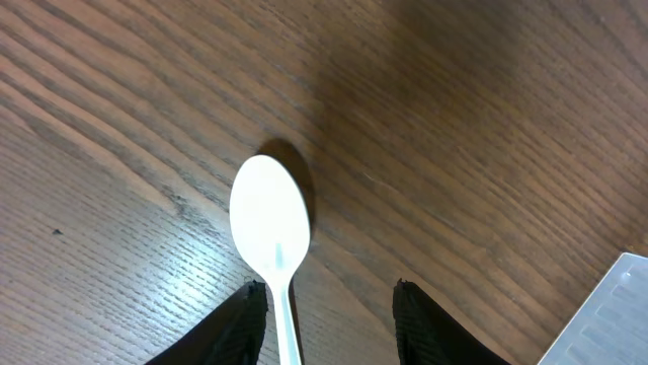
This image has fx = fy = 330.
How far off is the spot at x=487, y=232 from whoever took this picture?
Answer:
0.180 m
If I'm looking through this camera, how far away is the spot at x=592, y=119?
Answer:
0.176 m
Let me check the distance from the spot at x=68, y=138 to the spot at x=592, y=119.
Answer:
0.269 m
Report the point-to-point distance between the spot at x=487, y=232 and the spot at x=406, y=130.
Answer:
0.073 m
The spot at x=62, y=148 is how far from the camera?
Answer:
0.156 m
